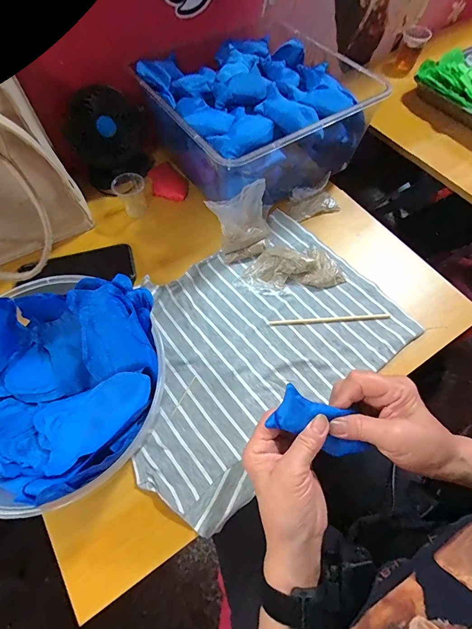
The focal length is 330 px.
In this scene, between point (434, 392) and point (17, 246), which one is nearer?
point (17, 246)

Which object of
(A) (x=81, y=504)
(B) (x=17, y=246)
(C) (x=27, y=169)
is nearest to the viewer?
(A) (x=81, y=504)

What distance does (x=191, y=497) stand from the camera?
0.35 metres

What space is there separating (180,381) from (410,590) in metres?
0.29

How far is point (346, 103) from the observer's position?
48.8 cm

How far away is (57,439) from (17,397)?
2.75 inches

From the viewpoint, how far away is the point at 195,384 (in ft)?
1.35

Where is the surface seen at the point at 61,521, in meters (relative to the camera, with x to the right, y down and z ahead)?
(-0.184, 0.217, 0.347)

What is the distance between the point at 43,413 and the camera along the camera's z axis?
1.140ft

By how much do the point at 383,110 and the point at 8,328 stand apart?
916 mm

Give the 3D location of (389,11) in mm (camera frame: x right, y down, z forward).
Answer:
(354, -702, 764)

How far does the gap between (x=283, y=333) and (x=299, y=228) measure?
188 millimetres

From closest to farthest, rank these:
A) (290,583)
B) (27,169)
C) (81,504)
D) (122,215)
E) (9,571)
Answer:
(290,583) → (81,504) → (27,169) → (122,215) → (9,571)

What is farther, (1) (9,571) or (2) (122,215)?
(1) (9,571)

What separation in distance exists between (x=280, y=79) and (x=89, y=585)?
698 mm

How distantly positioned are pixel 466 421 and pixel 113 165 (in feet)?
3.53

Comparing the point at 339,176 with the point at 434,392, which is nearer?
the point at 434,392

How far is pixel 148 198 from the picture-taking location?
56.8 cm

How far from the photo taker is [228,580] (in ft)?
1.33

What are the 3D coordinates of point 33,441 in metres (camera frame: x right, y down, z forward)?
(-0.208, 0.131, 0.339)

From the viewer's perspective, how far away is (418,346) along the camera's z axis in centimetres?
44.1

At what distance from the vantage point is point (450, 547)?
25.0cm

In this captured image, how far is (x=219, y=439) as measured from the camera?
1.254 ft
